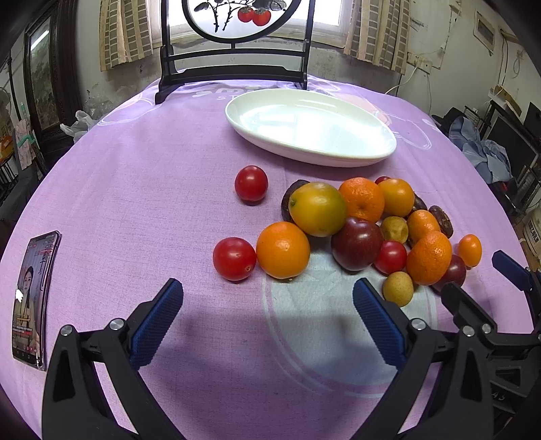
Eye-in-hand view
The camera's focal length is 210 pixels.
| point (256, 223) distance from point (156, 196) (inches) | 4 |
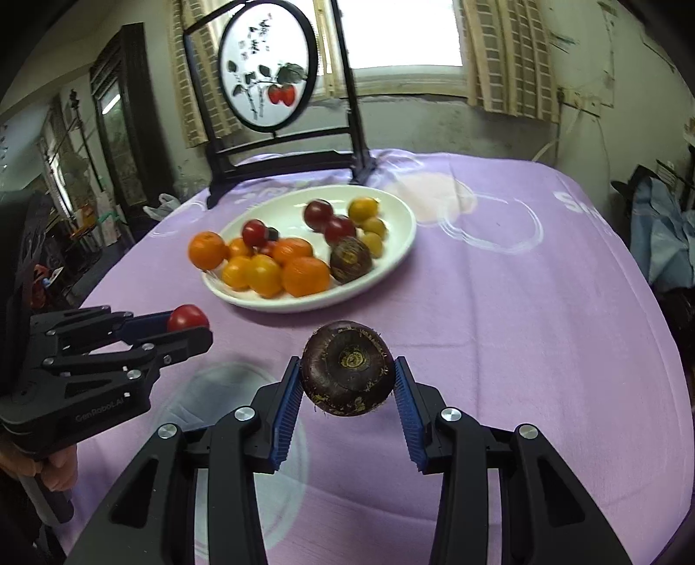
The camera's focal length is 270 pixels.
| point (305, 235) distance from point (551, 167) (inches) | 41 |
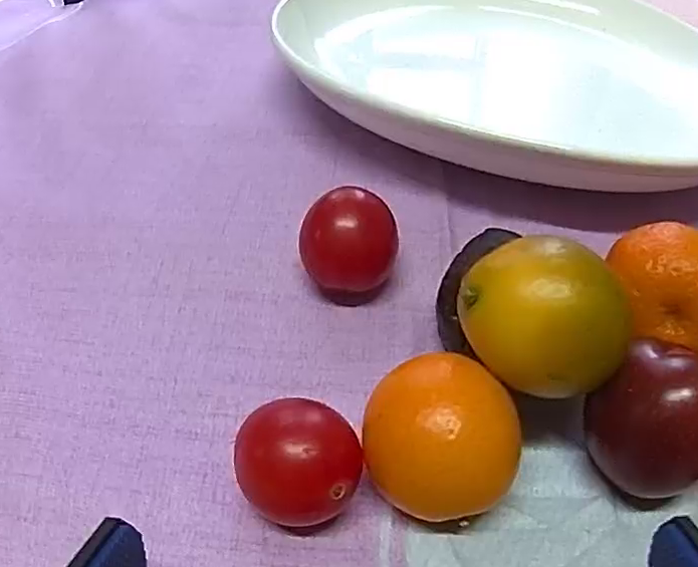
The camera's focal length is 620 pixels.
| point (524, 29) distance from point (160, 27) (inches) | 9 |
